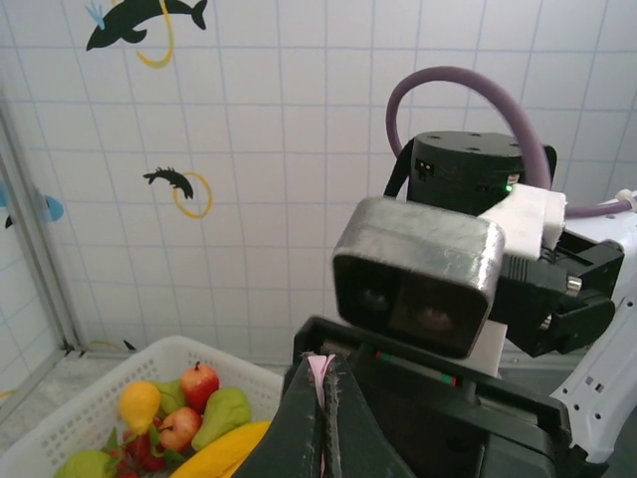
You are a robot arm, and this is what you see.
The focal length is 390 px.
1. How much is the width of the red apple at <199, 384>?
~47 millimeters.
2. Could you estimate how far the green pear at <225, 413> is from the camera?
~507 millimeters.
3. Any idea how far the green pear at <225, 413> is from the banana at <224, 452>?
~49 millimeters.
